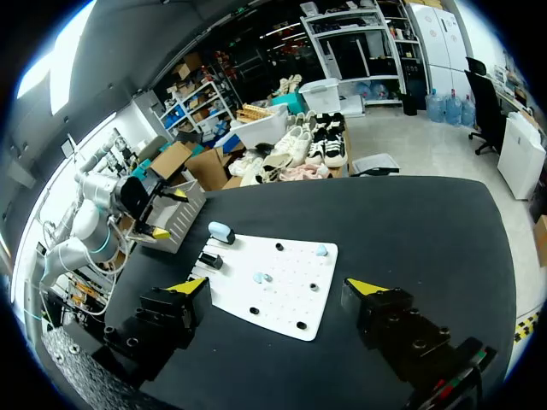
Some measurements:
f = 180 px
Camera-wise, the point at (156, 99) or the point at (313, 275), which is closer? The point at (313, 275).
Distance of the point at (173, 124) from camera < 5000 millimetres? Yep.
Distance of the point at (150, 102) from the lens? ~3223 millimetres.
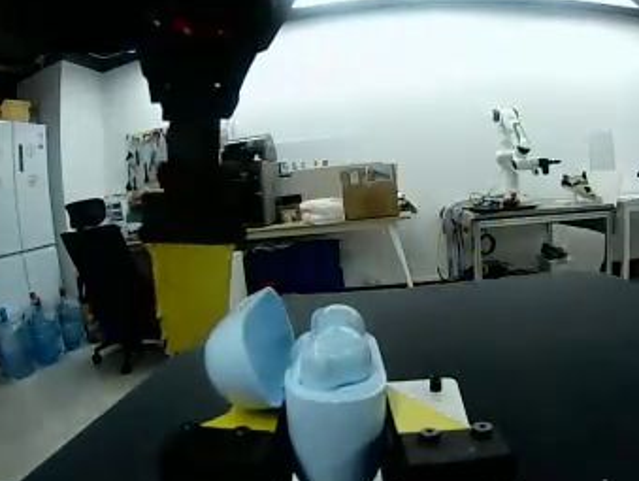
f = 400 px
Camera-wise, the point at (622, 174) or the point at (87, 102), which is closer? The point at (622, 174).
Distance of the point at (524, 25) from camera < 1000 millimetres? Nope.
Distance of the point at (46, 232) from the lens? ~2833 millimetres.
